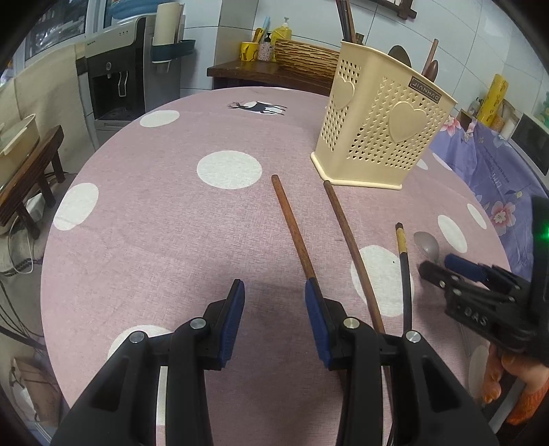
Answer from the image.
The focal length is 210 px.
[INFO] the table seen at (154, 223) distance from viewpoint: 6.2 inches.
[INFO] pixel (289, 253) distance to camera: 6.5 inches.
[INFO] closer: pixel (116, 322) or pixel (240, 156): Pixel (116, 322).
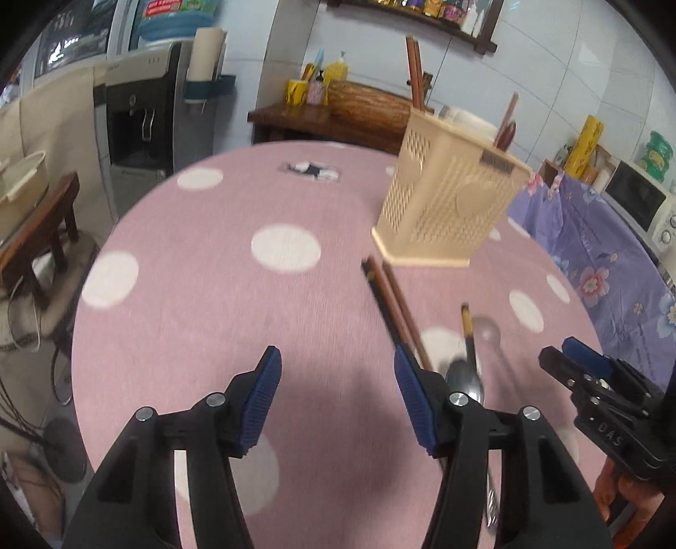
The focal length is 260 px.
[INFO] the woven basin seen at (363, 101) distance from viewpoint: 25.1 inches.
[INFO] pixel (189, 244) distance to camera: 8.9 inches.
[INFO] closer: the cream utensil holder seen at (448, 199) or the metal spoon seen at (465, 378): The metal spoon.
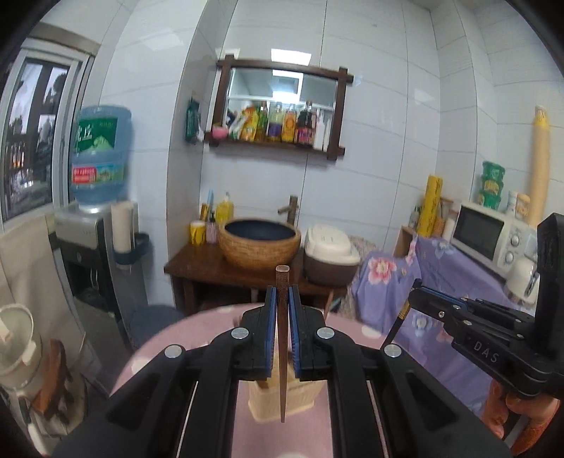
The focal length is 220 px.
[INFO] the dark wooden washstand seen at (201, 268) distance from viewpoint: 34.3 inches.
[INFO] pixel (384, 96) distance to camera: 39.8 inches.
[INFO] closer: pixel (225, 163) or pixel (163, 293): Pixel (163, 293).
